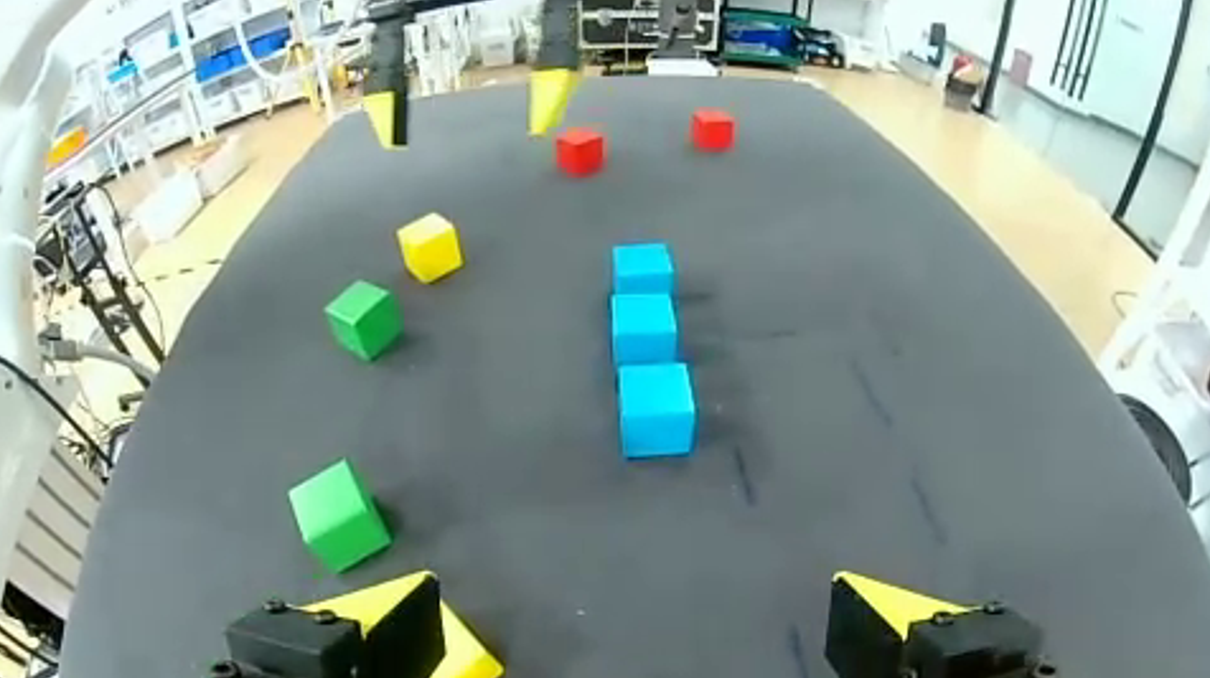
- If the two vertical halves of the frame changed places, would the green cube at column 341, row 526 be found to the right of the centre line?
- Yes.
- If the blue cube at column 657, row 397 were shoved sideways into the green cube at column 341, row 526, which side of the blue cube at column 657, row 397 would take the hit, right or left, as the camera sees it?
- Left.
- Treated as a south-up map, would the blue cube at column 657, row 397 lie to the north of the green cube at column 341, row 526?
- No.
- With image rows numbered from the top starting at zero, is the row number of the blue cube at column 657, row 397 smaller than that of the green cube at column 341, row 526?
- Yes.
